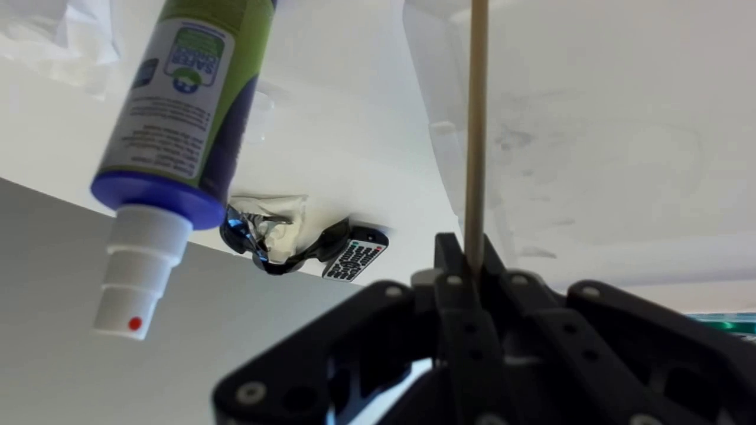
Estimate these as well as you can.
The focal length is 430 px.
For this image, determine the depth of the plastic bag near 56,31. Answer in mm.

218mm

The plastic lid near 150,229 — real length in mm?

48mm

Guess how far the spray bottle is from the lens. Answer in mm.

164mm

